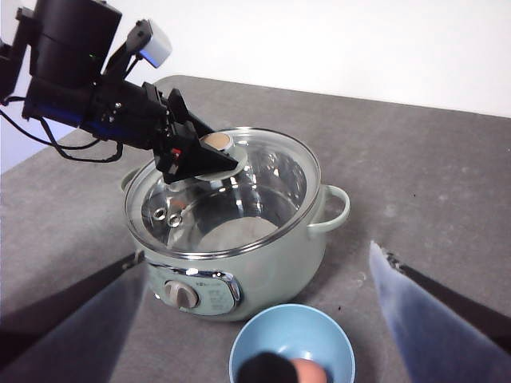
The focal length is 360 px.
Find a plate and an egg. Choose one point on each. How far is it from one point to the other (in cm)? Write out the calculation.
Plate: pixel (248, 351), depth ≈ 38.1 cm
Egg: pixel (307, 371), depth ≈ 37.0 cm
Difference across the image ≈ 6.3 cm
Depth difference = 38.1 − 37.0 = 1.1 cm
Straight-line distance = √(difference across the image² + depth difference²) = √(6.3² + 1.1²) = 6.4 cm
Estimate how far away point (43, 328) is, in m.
0.077
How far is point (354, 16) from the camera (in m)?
0.718
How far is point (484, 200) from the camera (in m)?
0.536
